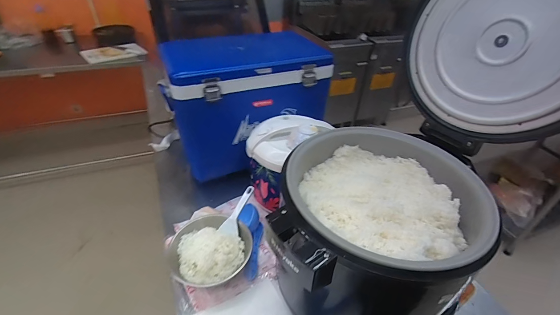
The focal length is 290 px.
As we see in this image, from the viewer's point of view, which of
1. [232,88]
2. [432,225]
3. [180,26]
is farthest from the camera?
[180,26]

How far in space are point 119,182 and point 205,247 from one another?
1937 mm

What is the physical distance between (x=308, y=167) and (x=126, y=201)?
6.460ft

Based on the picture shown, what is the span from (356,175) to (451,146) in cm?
20.0

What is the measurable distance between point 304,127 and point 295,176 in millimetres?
184

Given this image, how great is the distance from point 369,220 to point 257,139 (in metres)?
0.39

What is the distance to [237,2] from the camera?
103.4cm

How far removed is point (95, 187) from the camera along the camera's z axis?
88.43 inches

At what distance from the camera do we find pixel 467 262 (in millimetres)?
388

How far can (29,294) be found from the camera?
1.50 metres

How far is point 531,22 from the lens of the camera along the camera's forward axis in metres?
0.49

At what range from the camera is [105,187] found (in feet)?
7.36

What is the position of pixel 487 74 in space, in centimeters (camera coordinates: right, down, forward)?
(38.7, -15.6, 53.5)

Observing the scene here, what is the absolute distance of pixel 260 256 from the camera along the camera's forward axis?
750mm

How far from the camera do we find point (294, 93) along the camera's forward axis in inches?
35.01

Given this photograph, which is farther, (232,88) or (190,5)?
(190,5)

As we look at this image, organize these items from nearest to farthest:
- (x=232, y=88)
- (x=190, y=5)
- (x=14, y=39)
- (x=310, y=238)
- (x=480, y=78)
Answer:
(x=310, y=238) < (x=480, y=78) < (x=232, y=88) < (x=190, y=5) < (x=14, y=39)

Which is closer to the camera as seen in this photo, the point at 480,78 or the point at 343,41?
the point at 480,78

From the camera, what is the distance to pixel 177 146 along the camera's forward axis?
3.861 ft

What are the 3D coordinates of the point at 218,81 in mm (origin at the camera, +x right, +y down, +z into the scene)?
(-168, -208, 787)

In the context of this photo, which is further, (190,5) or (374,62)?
(374,62)

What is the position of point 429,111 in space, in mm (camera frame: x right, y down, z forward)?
(325, -101, 622)

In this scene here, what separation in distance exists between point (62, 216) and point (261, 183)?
2.01 m
